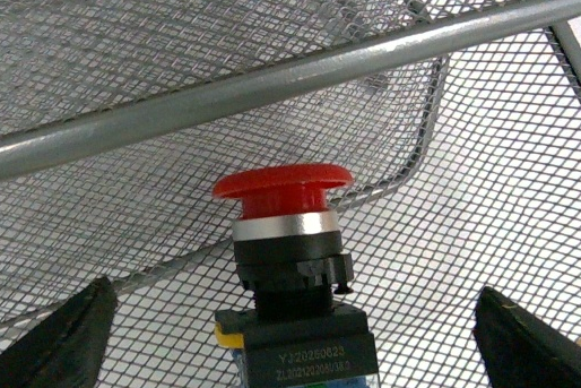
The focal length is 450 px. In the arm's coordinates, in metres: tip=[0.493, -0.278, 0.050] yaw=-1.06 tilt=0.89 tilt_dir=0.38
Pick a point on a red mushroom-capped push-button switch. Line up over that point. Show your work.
Red mushroom-capped push-button switch: pixel (293, 250)
Where the gripper would land: (273, 290)
Gap right in the picture ≈ 0.004 m
Gap up in the picture ≈ 0.009 m
Picture right, in the arm's axes = (cos(yaw), sin(yaw)) = (cos(-1.06), sin(-1.06)) = (0.489, -0.872)
Picture up, in the arm's axes = (-sin(yaw), cos(yaw)) = (0.872, 0.489)
Move = gap right * picture right + gap up * picture up = 0.004 * (0.489, -0.872) + 0.009 * (0.872, 0.489) = (0.010, 0.001) m
Target = tip + move = (0.493, -0.278) + (0.010, 0.001) = (0.503, -0.277) m
Distance to move = sqrt(0.010^2 + 0.001^2) = 0.010 m
Lined up already (within 0.02 m)? 0.010 < 0.02, so yes
